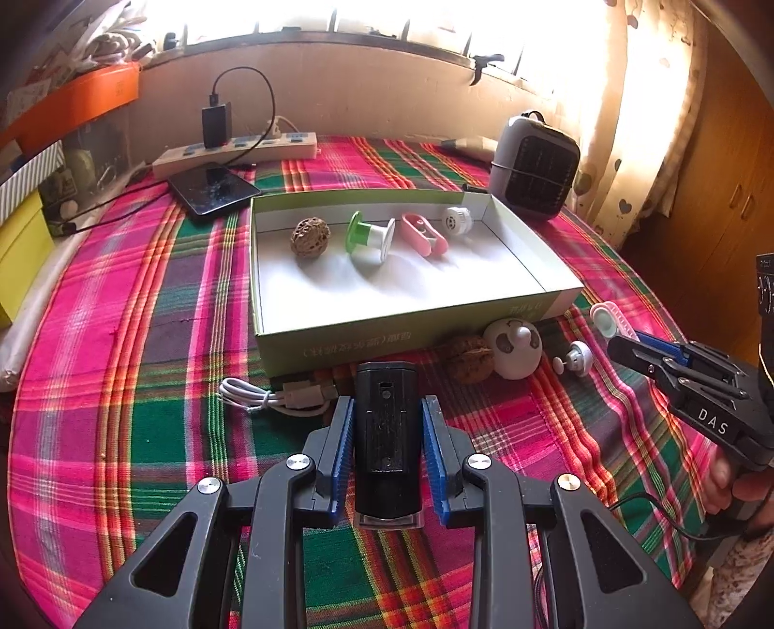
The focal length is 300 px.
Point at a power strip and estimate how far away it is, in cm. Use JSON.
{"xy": [234, 149], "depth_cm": 31.9}
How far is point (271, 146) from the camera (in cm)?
33.4
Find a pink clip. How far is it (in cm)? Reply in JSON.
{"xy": [423, 233], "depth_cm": 24.5}
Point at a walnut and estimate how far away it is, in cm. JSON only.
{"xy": [310, 235], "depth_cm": 19.8}
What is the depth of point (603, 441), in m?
0.15
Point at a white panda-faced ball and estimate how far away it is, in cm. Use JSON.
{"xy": [513, 348], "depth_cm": 17.2}
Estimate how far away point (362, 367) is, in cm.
11.6
